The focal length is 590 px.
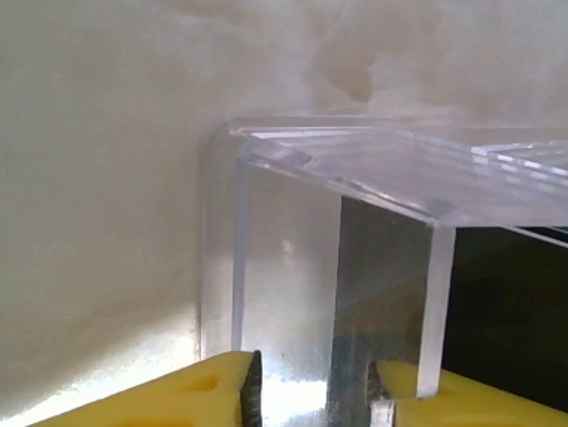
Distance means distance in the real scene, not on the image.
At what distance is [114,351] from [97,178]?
0.100ft

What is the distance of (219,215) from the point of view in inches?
4.08

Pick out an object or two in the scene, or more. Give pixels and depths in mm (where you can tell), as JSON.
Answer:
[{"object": "box", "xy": [474, 164]}, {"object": "dark card", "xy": [564, 329], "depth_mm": 88}]

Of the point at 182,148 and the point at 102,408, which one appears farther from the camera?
the point at 182,148

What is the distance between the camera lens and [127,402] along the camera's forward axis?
7.6cm

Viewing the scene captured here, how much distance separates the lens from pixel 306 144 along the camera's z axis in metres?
0.11

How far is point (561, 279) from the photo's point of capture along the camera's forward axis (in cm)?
8.7

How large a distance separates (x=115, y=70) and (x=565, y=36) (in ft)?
0.34

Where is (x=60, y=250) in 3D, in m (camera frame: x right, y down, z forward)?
(-0.034, 0.005, 0.093)

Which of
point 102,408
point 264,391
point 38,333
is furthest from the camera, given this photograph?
point 264,391

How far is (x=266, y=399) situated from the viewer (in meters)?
0.12

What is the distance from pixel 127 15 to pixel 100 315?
4.8 centimetres

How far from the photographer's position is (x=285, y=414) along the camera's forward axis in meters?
0.12

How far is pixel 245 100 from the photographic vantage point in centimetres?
10.0

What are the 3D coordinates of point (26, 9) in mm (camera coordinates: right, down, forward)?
(-35, -28, 80)

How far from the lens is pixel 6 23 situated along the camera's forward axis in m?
0.08

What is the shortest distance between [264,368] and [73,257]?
1.73 inches

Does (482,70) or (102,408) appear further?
(482,70)
